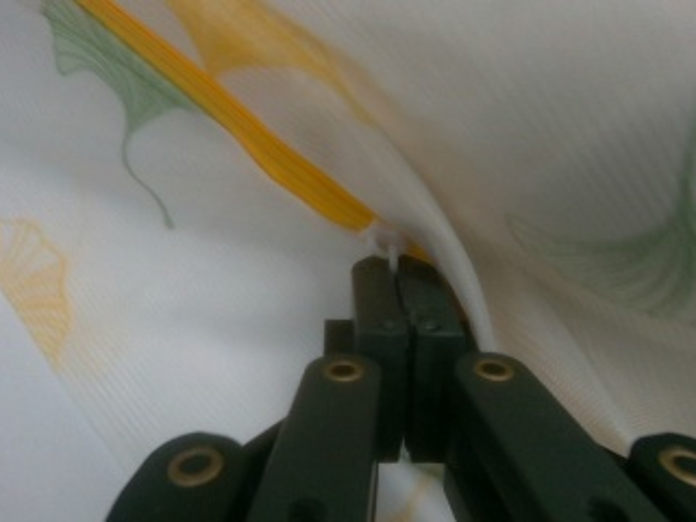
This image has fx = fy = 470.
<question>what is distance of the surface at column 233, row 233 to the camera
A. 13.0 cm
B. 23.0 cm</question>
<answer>A. 13.0 cm</answer>
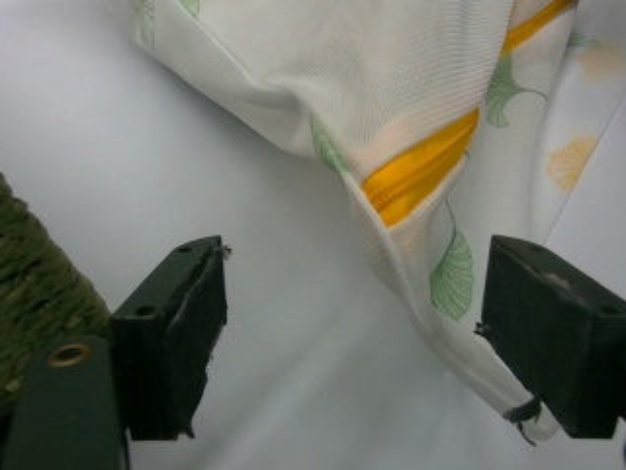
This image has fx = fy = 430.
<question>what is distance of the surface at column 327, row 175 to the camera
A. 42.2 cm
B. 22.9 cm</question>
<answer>B. 22.9 cm</answer>
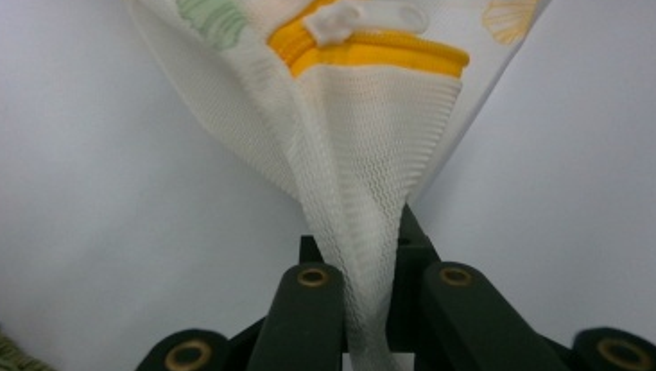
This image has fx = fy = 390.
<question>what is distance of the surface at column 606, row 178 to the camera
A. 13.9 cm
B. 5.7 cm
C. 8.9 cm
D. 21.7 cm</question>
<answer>A. 13.9 cm</answer>
